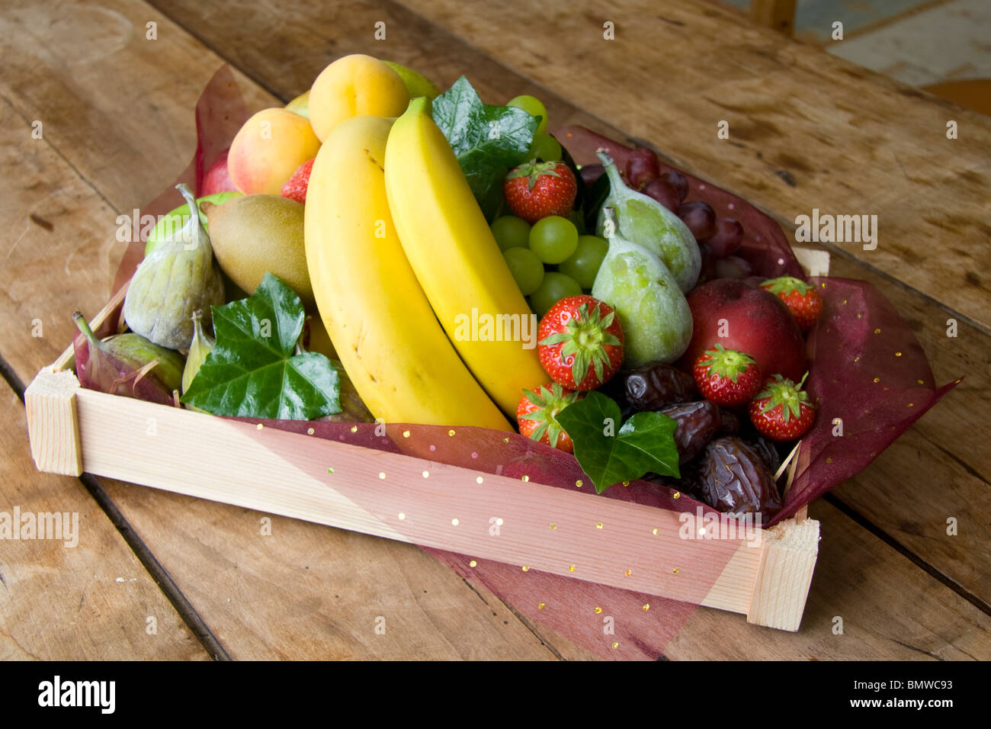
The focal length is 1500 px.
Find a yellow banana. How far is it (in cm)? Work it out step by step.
Position in the image: (460, 259)
Edge pixels: (400, 116), (514, 414)
Span in pixels = √((514 - 400)² + (414 - 116)²) = 319 px
Real span ≈ 15.6 cm
Distance from the camera = focal length · real span / span in pixels = 1500 · 15.6 / 319 = 73.4 cm
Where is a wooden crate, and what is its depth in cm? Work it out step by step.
Position in the image: (417, 499)
Edge pixels: (30, 415), (809, 576)
Span in pixels = √((809 - 30)² + (576 - 415)²) = 795 px
Real span ≈ 38.6 cm
Distance from the camera = focal length · real span / span in pixels = 1500 · 38.6 / 795 = 72.8 cm
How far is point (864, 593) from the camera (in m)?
0.718
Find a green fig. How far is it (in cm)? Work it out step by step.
Position in the image: (175, 284)
Edge pixels: (154, 342), (195, 200)
Span in pixels = √((195 - 154)² + (342 - 200)²) = 148 px
Real span ≈ 7.6 cm
Distance from the camera = focal length · real span / span in pixels = 1500 · 7.6 / 148 = 77.0 cm
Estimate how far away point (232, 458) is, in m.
0.747
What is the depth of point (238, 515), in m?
0.758
